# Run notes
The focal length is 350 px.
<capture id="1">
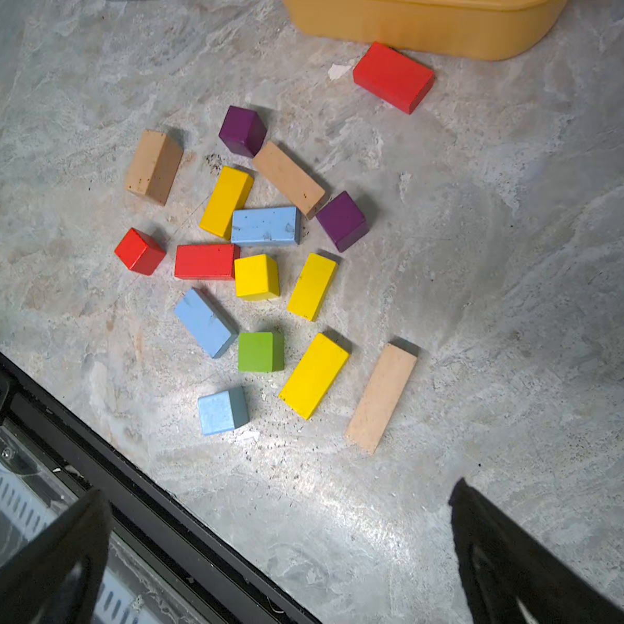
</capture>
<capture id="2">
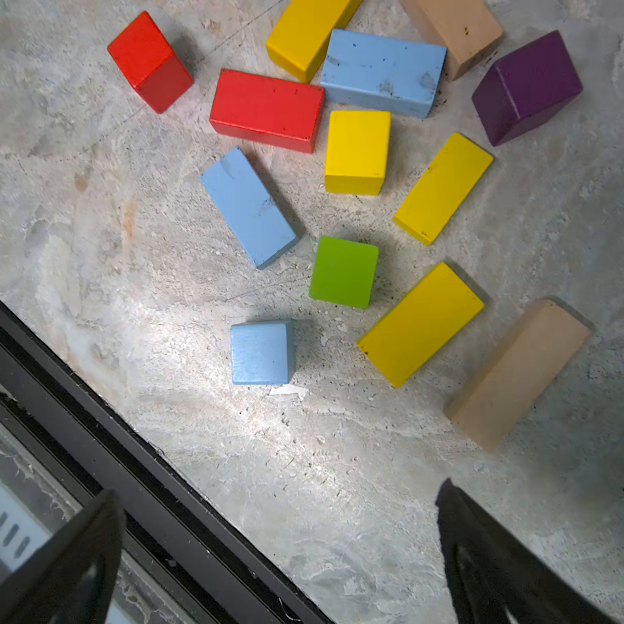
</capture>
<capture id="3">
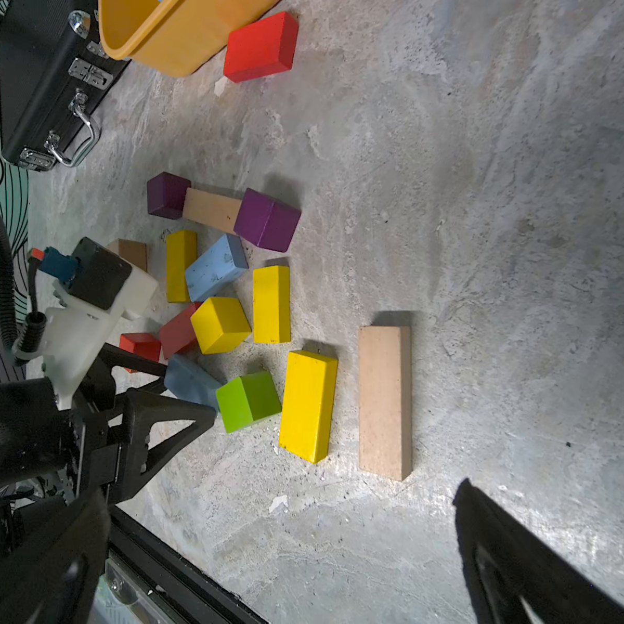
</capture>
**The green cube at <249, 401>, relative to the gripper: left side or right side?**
Left

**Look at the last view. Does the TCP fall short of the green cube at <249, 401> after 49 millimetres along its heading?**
Yes

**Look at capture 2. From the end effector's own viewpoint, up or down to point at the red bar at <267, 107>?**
Up

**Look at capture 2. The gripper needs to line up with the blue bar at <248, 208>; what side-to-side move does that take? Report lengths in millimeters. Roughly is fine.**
Left by 15 millimetres

